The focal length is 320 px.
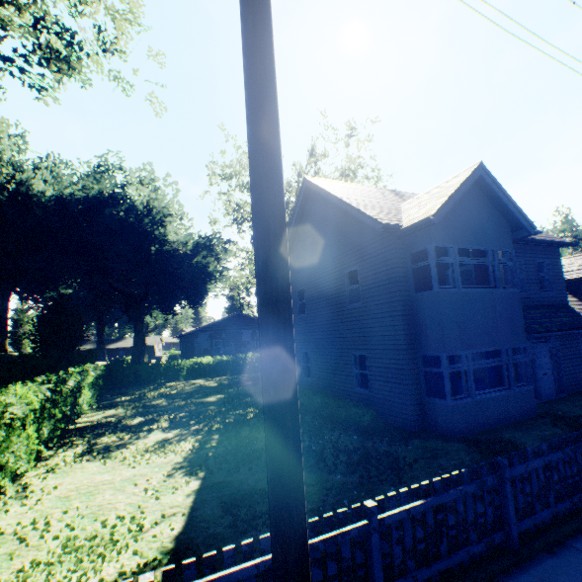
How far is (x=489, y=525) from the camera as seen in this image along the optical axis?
4574mm

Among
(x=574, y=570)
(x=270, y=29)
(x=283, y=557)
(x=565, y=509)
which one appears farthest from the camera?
(x=565, y=509)

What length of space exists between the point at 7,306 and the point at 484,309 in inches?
2096

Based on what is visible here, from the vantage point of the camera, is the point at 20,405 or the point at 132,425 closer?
the point at 20,405

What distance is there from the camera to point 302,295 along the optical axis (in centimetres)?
2065

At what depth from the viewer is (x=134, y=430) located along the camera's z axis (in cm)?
1242

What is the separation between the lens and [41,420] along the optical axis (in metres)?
9.71

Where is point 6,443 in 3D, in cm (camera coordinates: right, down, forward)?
(-668, 358, 726)

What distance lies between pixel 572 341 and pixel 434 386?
935cm

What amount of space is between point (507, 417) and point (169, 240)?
124 ft

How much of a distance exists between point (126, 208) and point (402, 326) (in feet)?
115

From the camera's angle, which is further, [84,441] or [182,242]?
[182,242]

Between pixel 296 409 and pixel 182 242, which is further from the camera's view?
pixel 182 242

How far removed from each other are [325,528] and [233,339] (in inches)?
1368

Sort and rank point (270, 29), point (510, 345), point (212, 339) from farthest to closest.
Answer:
point (212, 339) > point (510, 345) > point (270, 29)

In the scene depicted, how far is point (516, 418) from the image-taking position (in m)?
10.7

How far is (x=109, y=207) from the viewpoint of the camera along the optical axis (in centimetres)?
3371

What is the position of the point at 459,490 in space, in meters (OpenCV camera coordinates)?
(2.39, 2.83, 4.40)

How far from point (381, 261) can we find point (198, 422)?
10.1m

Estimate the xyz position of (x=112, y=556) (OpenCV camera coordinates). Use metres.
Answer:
(-2.93, 4.37, 5.02)

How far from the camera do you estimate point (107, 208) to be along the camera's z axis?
33.6 m

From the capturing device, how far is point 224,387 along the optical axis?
22.4 metres

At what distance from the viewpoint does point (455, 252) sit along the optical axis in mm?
10670
